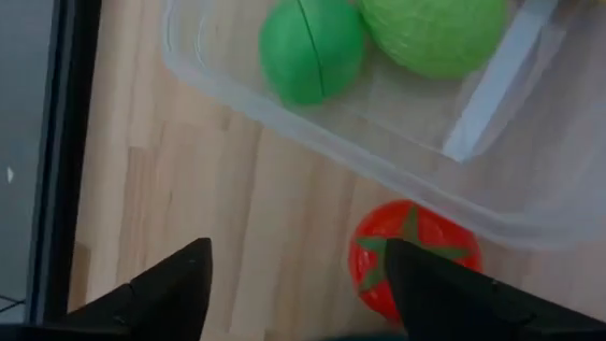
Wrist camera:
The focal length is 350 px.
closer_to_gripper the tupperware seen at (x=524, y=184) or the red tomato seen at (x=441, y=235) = red tomato
